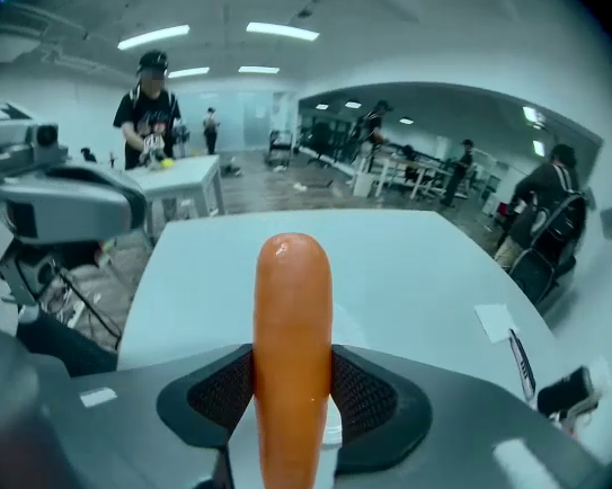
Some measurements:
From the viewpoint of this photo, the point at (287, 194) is 2.510m away.
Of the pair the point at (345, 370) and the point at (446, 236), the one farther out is the point at (446, 236).
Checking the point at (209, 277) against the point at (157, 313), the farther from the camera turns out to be the point at (209, 277).
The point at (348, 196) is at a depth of 2.678m.
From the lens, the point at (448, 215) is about 2.749m away.
